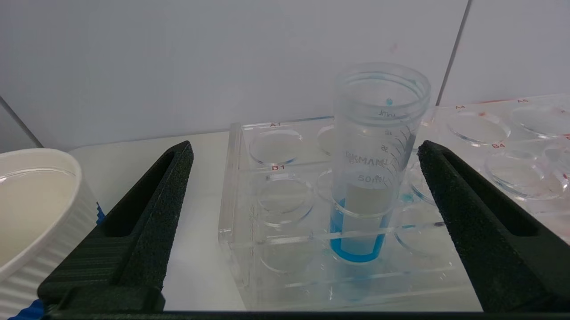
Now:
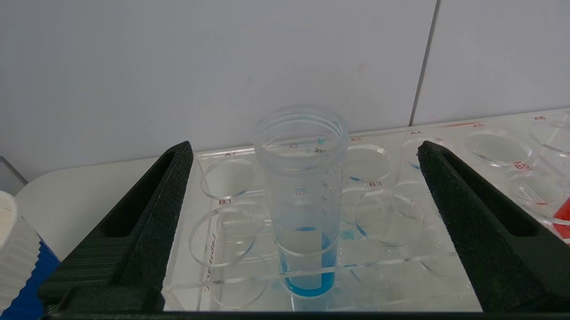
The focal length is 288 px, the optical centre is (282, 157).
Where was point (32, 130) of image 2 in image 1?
[61, 105]
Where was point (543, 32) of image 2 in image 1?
out of view
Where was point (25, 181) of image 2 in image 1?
hidden
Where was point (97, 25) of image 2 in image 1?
out of view
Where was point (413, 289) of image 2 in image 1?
hidden
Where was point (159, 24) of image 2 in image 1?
out of view
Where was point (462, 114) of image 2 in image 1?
[488, 98]
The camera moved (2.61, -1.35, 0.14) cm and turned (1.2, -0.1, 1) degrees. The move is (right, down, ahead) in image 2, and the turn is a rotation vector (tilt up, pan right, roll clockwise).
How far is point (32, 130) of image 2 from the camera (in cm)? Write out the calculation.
Match in image 1: (61, 105)
Lens distortion: small
Corrected for the turn = (61, 105) rotated by (-1.2, 0.1, -1) degrees = (62, 115)
Disparity in x = 62 - 32 = 30 px
Pixels from centre = 62 - 282 = -220 px
Depth = (focal length * move right - pixels from centre * move ahead) / disparity = (288 * 2.61 - (-220) * 0.14) / 30 = (751.68 - (-30.8)) / 30 = 782.48 / 30 = 26.1 cm
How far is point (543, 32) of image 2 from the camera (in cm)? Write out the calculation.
Match in image 1: out of view, so can't triangulate
Depth ≈ 23.8 cm
